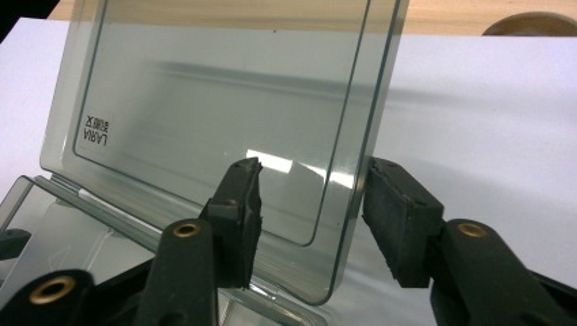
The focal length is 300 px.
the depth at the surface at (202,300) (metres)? 0.049 m
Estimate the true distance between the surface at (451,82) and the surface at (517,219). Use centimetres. 6.9 cm
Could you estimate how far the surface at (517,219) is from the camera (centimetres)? 11.4 cm
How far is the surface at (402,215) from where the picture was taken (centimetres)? 7.2 cm
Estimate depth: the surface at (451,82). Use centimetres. 14.4 cm
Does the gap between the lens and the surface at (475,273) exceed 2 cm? yes
